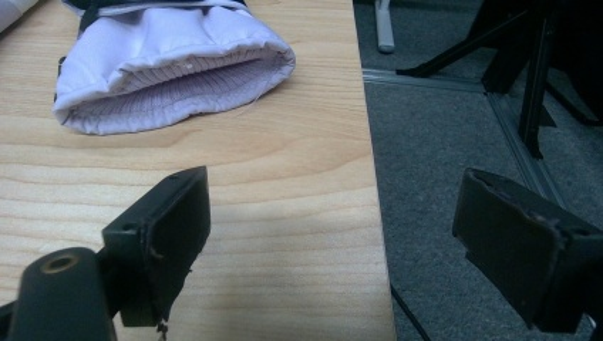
Q1. camera to the point at (x=309, y=326) distance pls
Answer in inches.
A1. 4.2

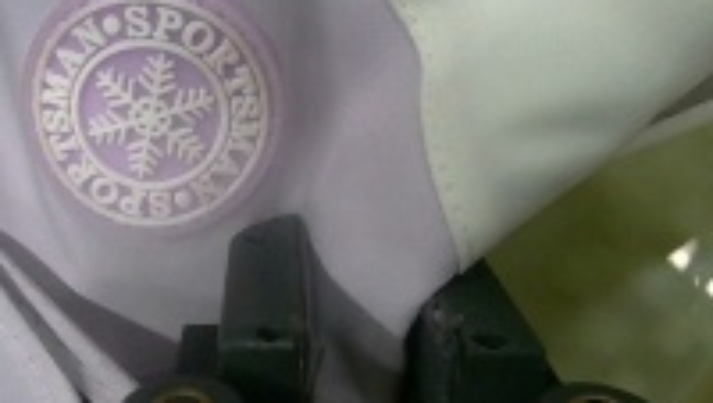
Q2. camera to the point at (x=704, y=133) distance pls
Answer in inches.
A2. 6.8

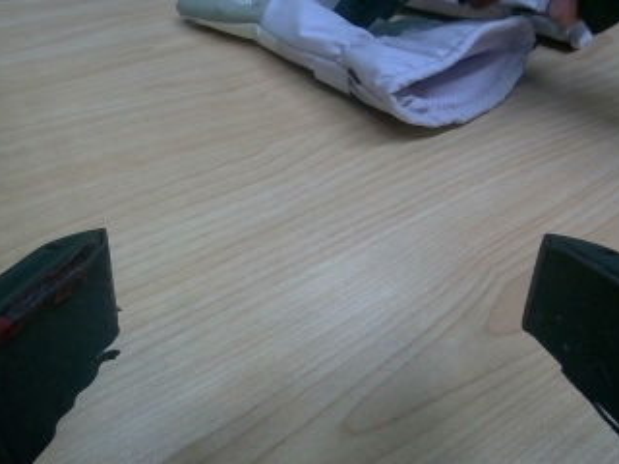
Q3. camera to the point at (x=124, y=395) distance pls
Answer in inches.
A3. 4.7

